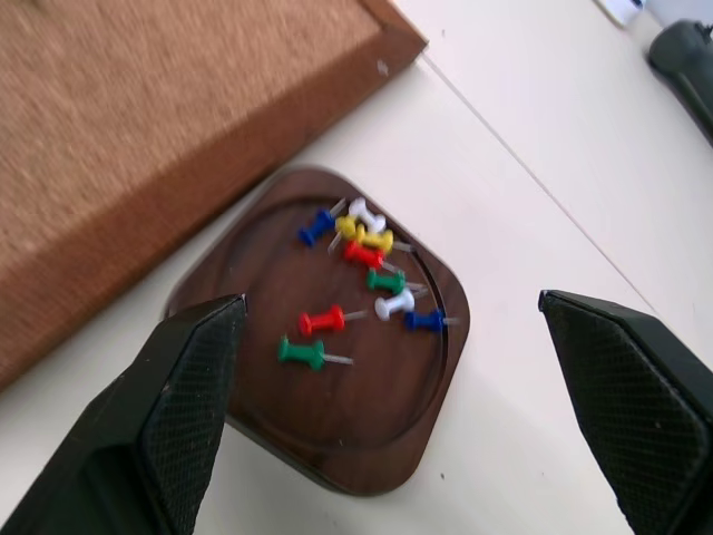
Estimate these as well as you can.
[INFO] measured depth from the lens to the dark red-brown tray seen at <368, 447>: 153 millimeters.
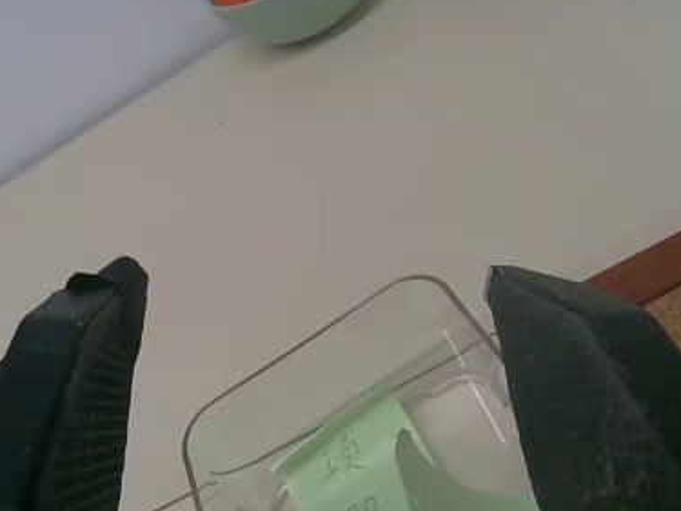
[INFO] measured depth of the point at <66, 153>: 645 millimeters.
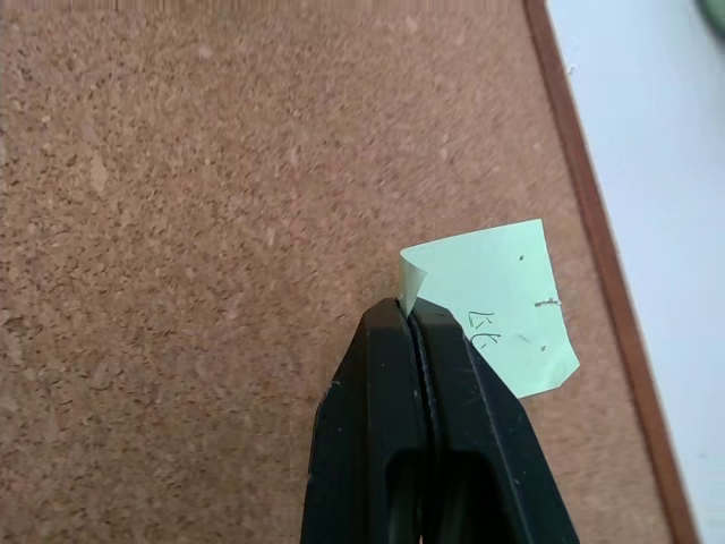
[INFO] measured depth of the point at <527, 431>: 62 millimeters.
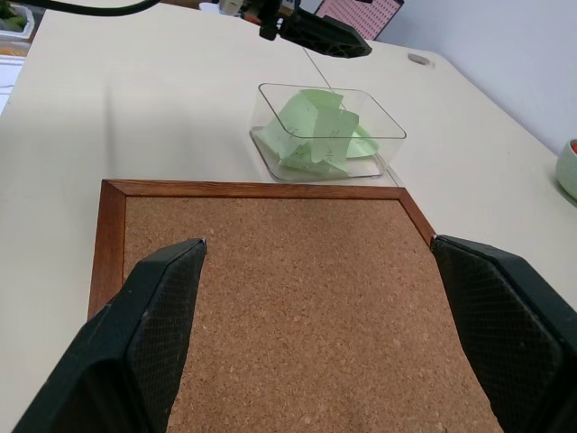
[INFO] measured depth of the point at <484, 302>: 76 millimeters.
